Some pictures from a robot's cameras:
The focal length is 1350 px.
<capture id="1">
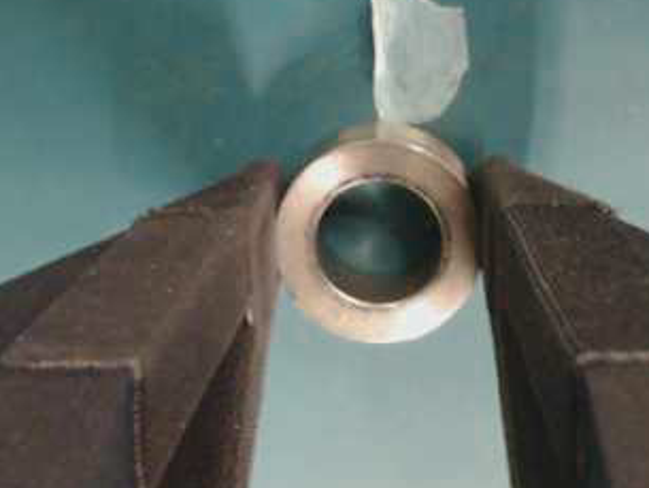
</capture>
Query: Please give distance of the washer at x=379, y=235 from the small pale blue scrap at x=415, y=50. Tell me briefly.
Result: Around 1.1 in.
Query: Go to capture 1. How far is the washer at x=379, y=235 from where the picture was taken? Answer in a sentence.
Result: It's about 7.0 in away.
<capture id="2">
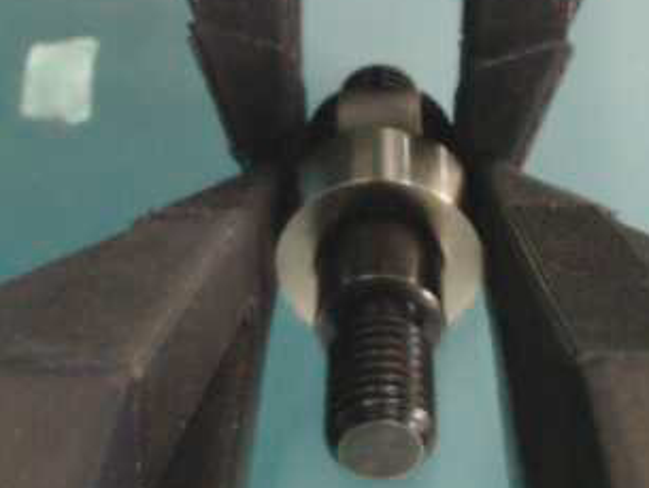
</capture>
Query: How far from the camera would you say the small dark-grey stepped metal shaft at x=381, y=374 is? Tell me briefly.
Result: 5.5 in, roughly.
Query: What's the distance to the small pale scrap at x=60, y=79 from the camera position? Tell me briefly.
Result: Depth: 9.7 in.
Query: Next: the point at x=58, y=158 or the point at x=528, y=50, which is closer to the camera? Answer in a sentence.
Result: The point at x=528, y=50 is closest.
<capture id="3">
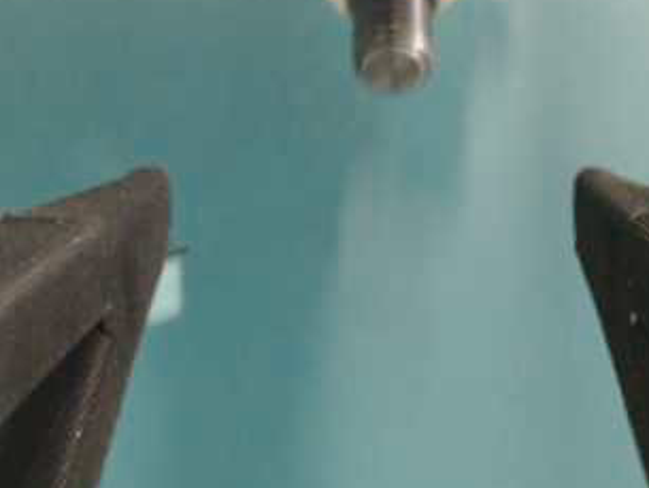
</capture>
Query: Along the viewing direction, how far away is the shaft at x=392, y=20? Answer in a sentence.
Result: It's 6.9 in away.
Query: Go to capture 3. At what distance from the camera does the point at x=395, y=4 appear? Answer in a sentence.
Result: I'd say 7.0 in.
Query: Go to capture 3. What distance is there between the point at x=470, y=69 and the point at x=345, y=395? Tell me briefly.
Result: Just about 2.9 in.
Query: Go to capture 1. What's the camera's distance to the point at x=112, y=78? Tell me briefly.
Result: Approximately 6.6 in.
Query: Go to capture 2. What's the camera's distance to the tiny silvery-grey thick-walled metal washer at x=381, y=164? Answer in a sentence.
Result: I'd say 6.1 in.
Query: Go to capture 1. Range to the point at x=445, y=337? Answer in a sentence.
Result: It's 6.9 in away.
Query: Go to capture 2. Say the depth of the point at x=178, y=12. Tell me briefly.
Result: 10.0 in, roughly.
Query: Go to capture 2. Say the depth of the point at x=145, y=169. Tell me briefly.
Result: Around 9.5 in.
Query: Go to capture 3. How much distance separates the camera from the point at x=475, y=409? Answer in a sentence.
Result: The camera is 10.4 in from the point at x=475, y=409.
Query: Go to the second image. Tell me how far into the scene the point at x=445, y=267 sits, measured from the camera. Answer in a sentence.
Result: The point at x=445, y=267 sits about 6.3 in away.
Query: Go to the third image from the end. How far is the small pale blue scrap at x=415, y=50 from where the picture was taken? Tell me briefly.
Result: 6.5 in, roughly.
